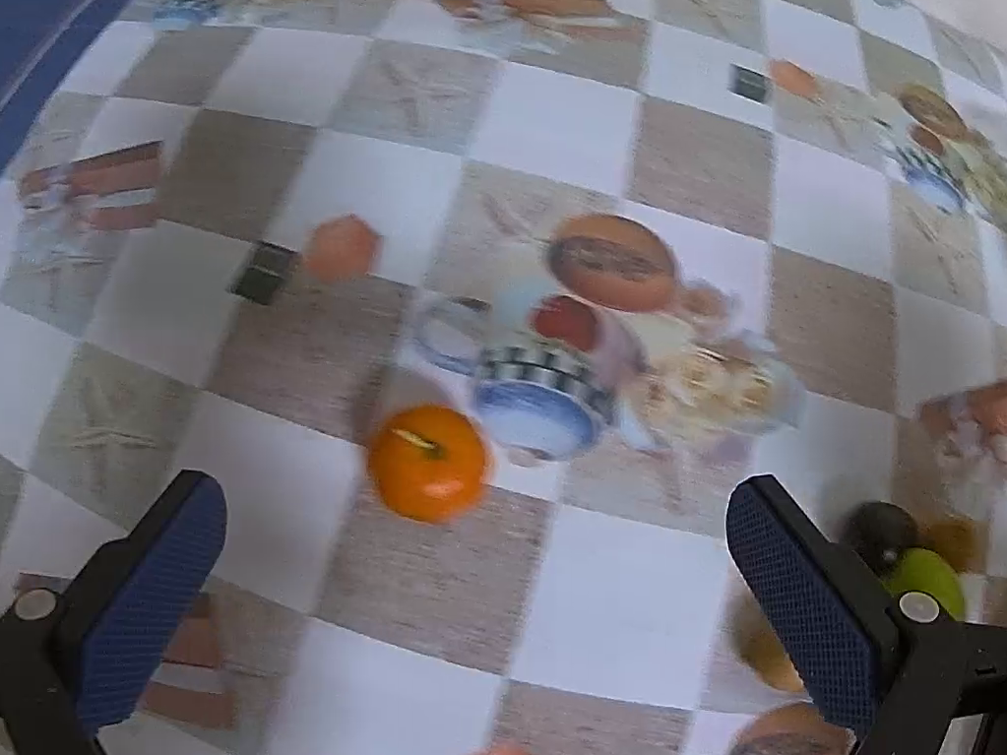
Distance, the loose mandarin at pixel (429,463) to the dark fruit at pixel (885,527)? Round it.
0.16 m
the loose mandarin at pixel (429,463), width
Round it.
0.04 m
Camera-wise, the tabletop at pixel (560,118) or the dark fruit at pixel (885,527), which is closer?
The dark fruit
